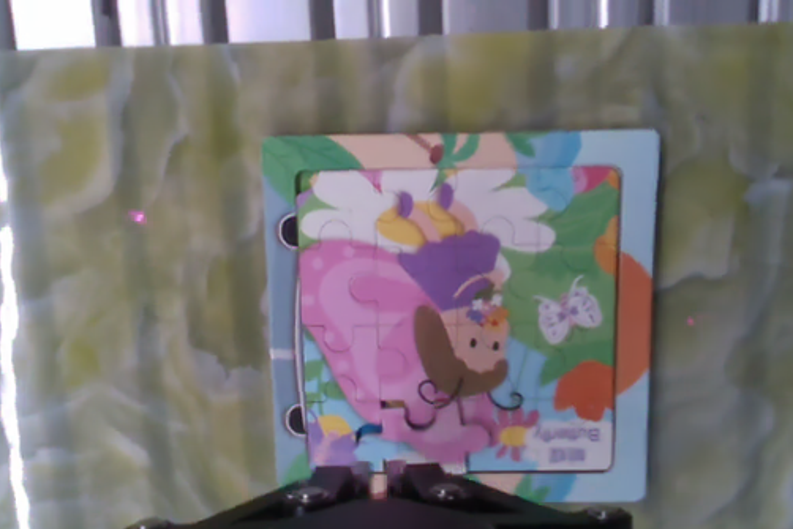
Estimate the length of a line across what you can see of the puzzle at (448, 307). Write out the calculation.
True size ≈ 14.0 cm
Opposite edges: (293, 310), (650, 305)
Apparent size = √((650 − 293)² + (310 − 305)²) = 357 px
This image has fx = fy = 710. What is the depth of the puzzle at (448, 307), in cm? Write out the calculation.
Depth = focal length × true size ÷ apparent size = 710 × 14.0 ÷ 357 = 27.8 cm
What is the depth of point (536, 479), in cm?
29.1
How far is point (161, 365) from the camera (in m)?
0.291
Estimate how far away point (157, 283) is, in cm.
28.6
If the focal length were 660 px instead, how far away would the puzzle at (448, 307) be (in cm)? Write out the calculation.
Depth = focal length × true size ÷ apparent size = 660 × 14.0 ÷ 357 = 25.9 cm
